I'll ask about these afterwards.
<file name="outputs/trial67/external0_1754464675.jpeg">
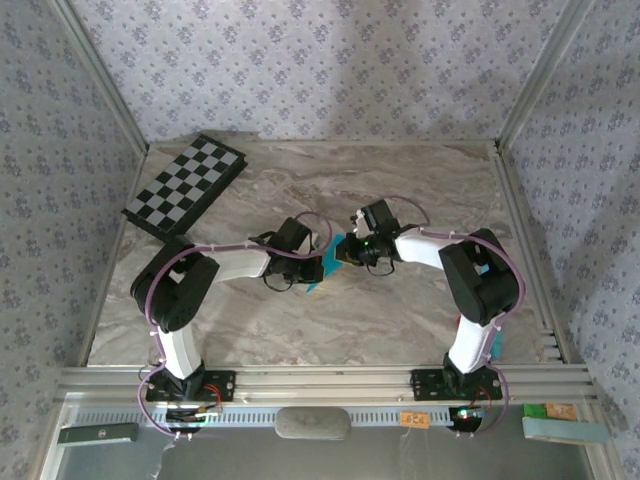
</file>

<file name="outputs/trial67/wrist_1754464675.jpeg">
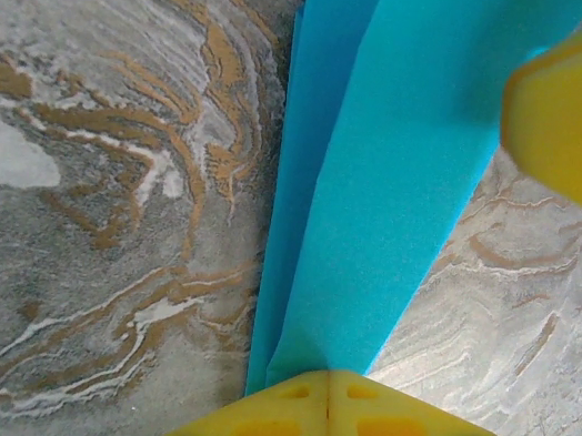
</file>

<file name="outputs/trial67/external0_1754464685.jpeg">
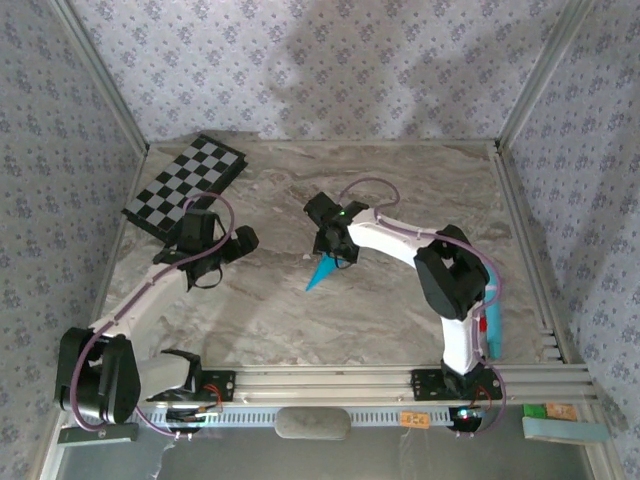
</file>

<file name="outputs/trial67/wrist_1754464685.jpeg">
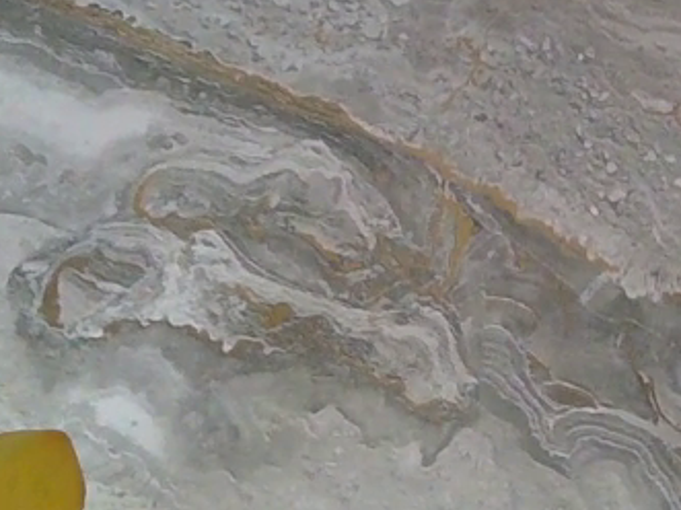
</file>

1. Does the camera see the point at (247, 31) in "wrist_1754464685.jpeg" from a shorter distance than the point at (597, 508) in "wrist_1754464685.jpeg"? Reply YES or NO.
YES
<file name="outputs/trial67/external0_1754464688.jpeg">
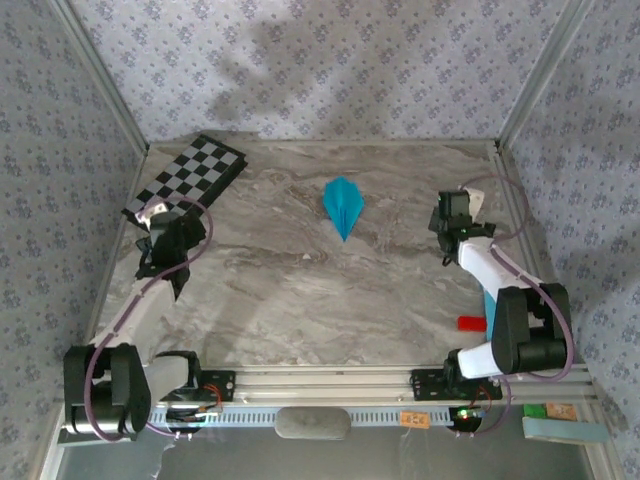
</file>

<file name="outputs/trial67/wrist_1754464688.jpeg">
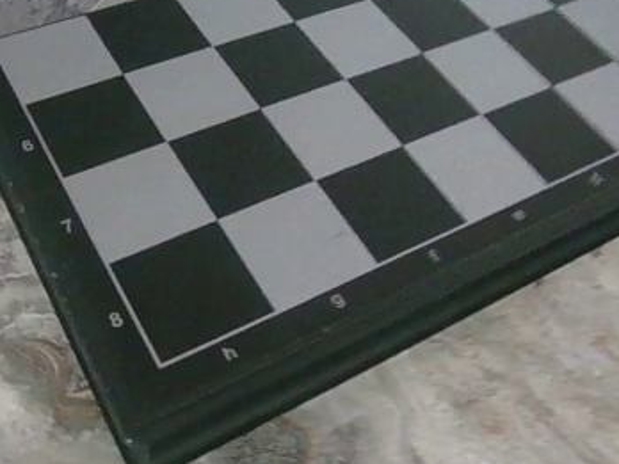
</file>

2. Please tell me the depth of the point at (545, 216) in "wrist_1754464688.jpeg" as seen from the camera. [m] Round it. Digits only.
0.26
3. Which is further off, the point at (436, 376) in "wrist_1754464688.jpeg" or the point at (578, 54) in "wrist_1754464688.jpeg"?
point at (578, 54) in "wrist_1754464688.jpeg"
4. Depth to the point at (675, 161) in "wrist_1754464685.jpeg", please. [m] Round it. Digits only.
0.22
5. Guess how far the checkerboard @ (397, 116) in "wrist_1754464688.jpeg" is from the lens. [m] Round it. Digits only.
0.28
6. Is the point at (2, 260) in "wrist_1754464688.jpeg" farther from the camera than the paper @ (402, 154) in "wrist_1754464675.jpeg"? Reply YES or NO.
YES
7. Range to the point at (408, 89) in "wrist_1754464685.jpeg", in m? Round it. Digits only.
0.20
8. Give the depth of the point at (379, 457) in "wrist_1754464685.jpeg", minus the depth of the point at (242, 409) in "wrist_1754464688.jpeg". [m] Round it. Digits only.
-0.04
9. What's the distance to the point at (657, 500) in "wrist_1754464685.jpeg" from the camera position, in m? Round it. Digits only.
0.22
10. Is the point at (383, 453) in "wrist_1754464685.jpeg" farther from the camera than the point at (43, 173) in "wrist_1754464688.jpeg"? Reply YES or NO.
NO
